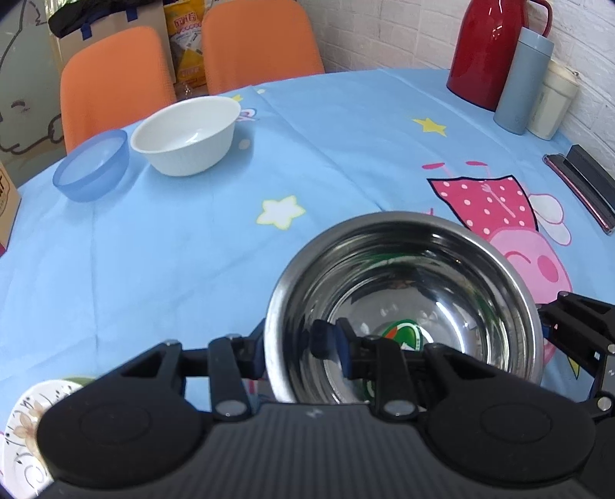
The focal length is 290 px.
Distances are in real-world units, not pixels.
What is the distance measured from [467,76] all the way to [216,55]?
2.146ft

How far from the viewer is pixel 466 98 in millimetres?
407

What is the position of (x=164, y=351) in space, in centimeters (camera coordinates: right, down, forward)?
(-5.3, 3.3, 8.5)

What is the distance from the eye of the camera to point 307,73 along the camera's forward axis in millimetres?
774

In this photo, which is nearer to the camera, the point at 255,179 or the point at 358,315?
the point at 358,315

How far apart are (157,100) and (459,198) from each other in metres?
0.751

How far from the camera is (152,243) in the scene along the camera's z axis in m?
0.202

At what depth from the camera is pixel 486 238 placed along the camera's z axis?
21.5 cm

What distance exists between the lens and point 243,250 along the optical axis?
0.656 feet

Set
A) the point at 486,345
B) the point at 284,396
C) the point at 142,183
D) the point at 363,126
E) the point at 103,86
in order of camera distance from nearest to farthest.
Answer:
the point at 284,396 < the point at 486,345 < the point at 142,183 < the point at 363,126 < the point at 103,86

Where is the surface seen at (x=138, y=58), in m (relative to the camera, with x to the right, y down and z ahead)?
(-0.473, -0.519, 0.506)

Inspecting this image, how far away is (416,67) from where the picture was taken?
0.617m

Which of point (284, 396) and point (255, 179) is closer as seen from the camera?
point (284, 396)

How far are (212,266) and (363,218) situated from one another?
0.358 feet

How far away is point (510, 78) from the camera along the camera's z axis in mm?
303

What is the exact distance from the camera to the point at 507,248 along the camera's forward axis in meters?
0.209

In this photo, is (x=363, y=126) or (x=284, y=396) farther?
(x=363, y=126)

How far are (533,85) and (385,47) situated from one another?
1.781 ft

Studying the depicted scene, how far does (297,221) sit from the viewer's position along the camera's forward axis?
0.217 m

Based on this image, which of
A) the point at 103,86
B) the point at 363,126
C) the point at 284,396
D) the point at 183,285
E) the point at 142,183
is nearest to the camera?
the point at 284,396

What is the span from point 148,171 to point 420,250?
0.903 ft

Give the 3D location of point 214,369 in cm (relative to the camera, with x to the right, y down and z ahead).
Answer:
(-3.0, 3.4, 7.6)

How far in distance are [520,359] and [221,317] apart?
0.174 metres
